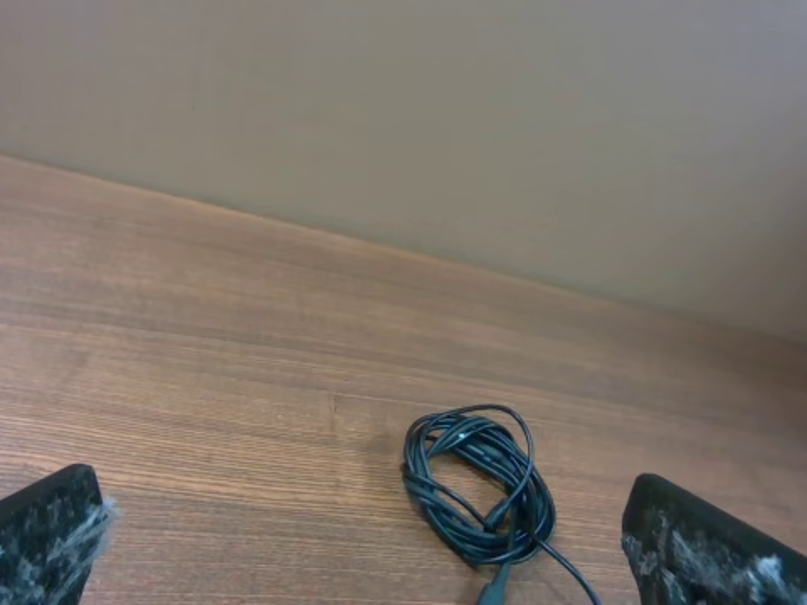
The coil at (479, 481): still ahead of the fingertips after they advance 0.5 m in the direction they face?
no
How should I move, left or right, to get my gripper in line with the coil at (479, 481)? Tell me briefly.
I'm going with right.
